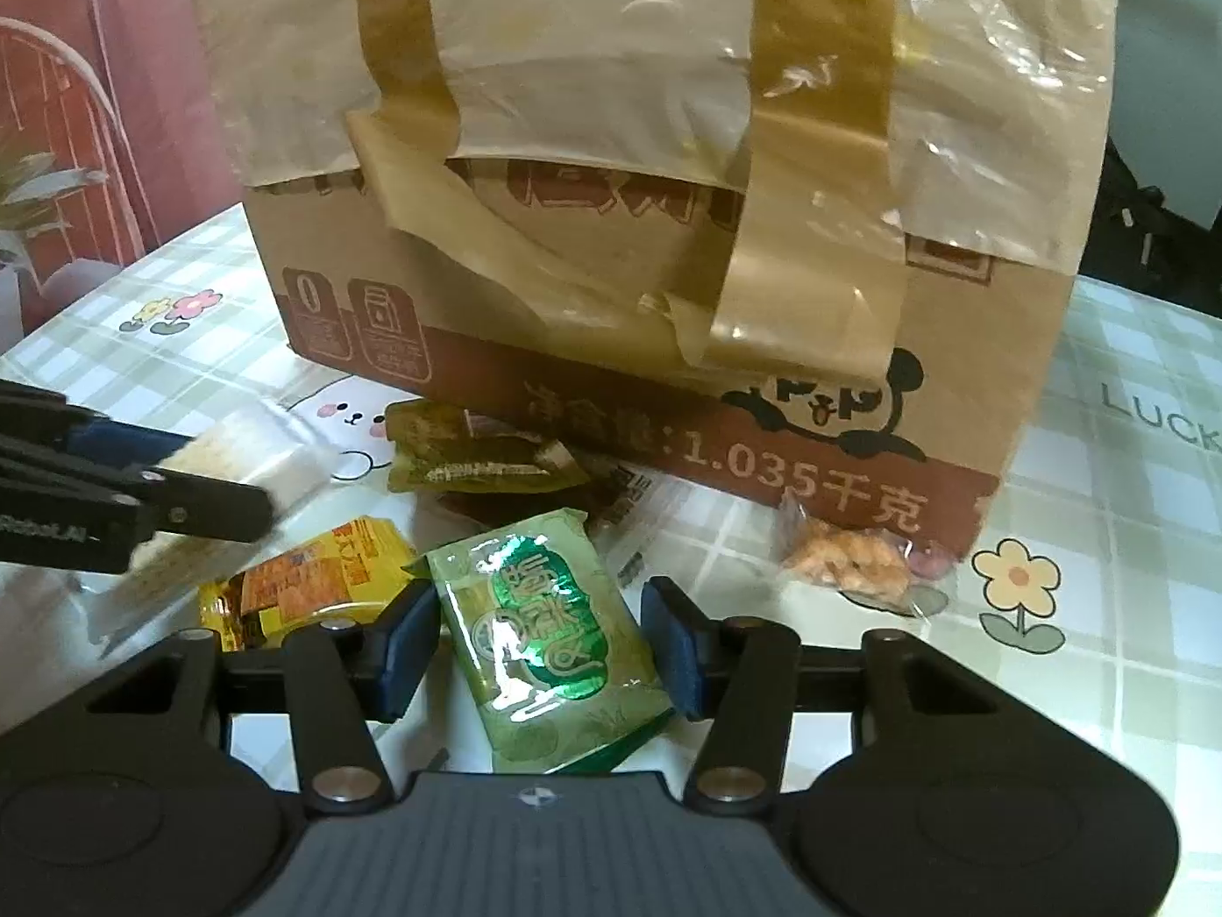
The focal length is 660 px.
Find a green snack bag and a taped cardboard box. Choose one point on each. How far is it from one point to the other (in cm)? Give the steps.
Green snack bag: pixel (554, 657), depth ≈ 12.1 cm
Taped cardboard box: pixel (700, 169), depth ≈ 13.1 cm
Difference across the image ≈ 10.5 cm
Depth difference = 13.1 - 12.1 = 1.0 cm
Distance = sqrt(difference across the image^2 + depth difference^2) = sqrt(10.5^2 + 1.0^2) = 10.5 cm
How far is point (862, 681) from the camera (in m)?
0.075
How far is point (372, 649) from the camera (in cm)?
9.5
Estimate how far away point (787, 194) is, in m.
0.093
